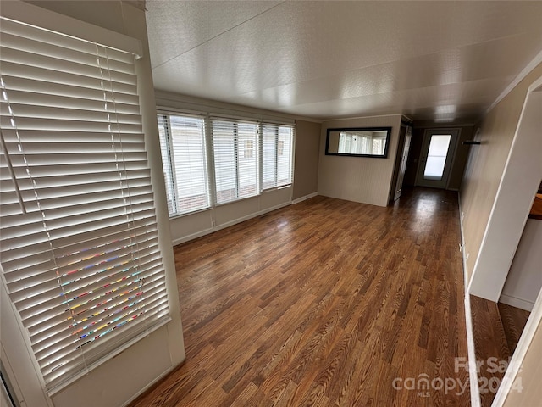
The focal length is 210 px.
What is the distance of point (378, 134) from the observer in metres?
5.08

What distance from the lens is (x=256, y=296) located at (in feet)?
7.31

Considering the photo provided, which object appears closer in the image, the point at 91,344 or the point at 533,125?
the point at 91,344

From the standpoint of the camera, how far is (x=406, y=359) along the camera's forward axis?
1576mm

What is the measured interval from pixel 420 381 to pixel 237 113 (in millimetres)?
3974

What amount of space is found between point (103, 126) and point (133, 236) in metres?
0.54

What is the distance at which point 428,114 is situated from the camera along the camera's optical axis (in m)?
4.67

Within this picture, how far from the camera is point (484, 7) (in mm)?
1003

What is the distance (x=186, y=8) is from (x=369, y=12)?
90cm

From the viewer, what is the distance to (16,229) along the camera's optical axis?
2.63ft

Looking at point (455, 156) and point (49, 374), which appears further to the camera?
point (455, 156)

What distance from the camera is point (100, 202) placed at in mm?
995

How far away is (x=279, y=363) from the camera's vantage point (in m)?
1.55

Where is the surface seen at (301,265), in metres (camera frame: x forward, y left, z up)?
(2.79, -0.39, -0.81)

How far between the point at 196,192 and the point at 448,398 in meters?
3.39

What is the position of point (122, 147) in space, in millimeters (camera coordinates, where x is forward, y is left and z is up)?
(1009, 701, 262)

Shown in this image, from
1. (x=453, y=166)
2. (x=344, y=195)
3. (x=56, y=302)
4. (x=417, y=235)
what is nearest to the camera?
(x=56, y=302)

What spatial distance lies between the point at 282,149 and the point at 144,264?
4185 millimetres

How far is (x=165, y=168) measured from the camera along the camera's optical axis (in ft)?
9.52

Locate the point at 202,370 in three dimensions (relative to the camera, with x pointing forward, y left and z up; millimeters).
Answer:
(1493, 476, -1167)

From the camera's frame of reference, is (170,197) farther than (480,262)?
Yes

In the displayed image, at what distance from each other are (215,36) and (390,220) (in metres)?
4.36

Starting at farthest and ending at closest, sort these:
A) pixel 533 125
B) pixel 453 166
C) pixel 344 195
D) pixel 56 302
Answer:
pixel 453 166, pixel 344 195, pixel 533 125, pixel 56 302
